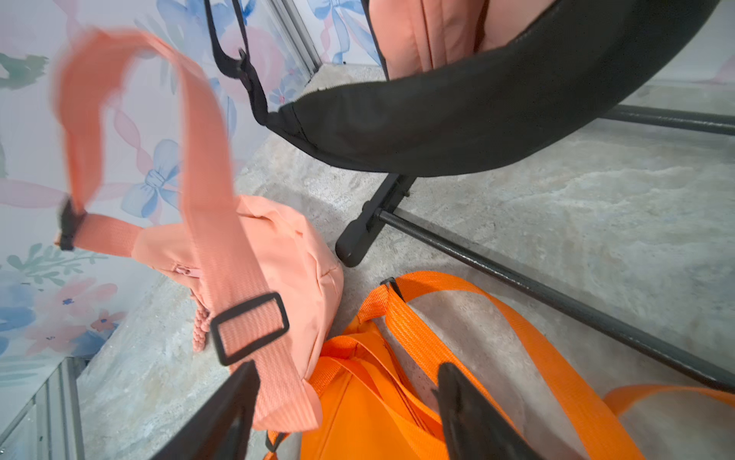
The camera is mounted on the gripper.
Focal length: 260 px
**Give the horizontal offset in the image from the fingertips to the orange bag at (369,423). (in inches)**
0.6in right.

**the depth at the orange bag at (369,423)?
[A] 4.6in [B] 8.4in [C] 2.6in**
B

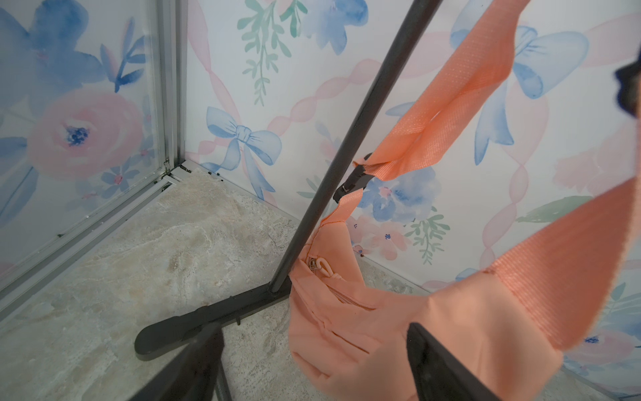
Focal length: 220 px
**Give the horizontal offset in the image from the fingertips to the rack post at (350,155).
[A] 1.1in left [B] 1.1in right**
B

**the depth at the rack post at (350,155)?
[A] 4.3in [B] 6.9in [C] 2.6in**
B

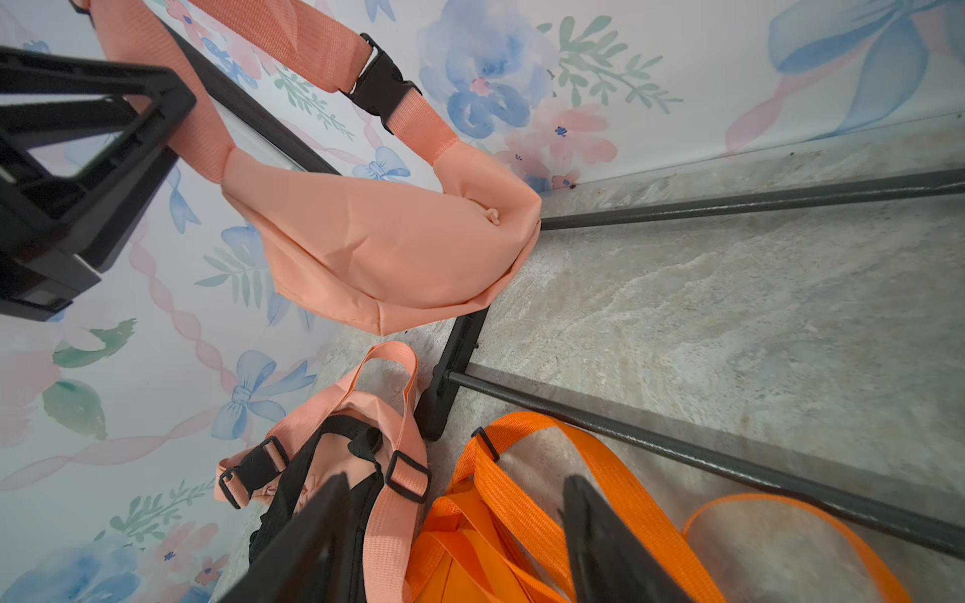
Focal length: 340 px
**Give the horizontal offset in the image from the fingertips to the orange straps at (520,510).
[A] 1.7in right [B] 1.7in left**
A

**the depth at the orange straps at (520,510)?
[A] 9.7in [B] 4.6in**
A

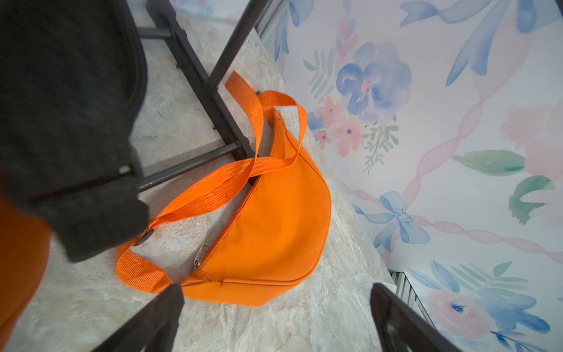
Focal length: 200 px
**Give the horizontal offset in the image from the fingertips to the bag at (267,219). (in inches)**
0.6in left.

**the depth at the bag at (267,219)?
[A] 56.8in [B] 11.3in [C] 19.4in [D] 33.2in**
B

